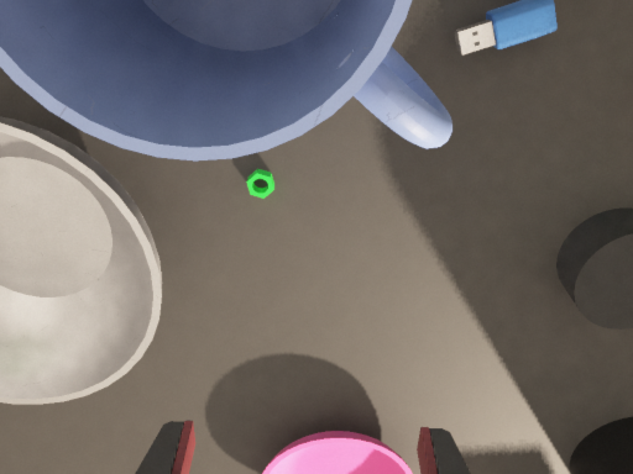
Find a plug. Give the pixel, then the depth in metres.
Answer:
[508,26], 0.200 metres

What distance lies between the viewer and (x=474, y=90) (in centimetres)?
22.2

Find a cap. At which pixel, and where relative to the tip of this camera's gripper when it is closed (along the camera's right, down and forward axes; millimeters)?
[601, 268], offset (115, -31, 106)

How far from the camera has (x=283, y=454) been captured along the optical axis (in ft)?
0.947

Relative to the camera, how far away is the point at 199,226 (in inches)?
9.83

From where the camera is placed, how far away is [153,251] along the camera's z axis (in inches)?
8.33

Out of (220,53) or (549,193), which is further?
(549,193)

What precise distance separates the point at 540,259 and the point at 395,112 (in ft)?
0.495

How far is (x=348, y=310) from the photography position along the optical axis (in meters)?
0.271

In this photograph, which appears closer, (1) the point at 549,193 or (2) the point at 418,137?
(2) the point at 418,137

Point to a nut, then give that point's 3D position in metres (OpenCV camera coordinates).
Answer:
[261,190], at (-0.022, -0.019, 0.239)

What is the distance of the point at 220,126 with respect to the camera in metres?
0.137

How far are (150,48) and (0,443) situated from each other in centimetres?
24.3

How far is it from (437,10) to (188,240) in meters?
0.134

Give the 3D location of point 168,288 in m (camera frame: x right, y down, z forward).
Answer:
(-0.066, 0.023, 0.265)

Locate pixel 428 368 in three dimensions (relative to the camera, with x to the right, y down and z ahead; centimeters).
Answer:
(5.4, 6.4, 28.8)

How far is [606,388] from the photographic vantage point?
29.4cm

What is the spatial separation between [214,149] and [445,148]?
0.130 m

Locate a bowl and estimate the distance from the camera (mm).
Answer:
(68, 270), 255 mm

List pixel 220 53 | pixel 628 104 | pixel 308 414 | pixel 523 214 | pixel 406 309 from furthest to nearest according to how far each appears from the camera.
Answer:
pixel 308 414
pixel 406 309
pixel 523 214
pixel 628 104
pixel 220 53

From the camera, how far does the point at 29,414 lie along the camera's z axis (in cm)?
30.2
